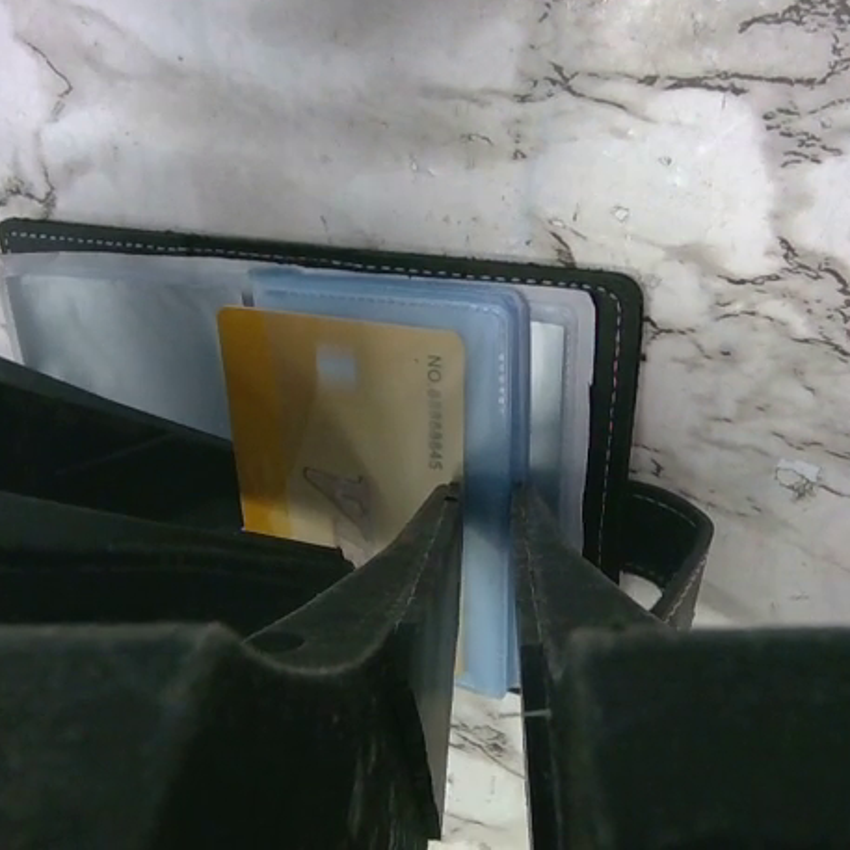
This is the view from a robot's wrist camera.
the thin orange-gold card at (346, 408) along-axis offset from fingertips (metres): 0.016
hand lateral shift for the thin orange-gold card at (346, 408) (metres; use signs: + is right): -0.030
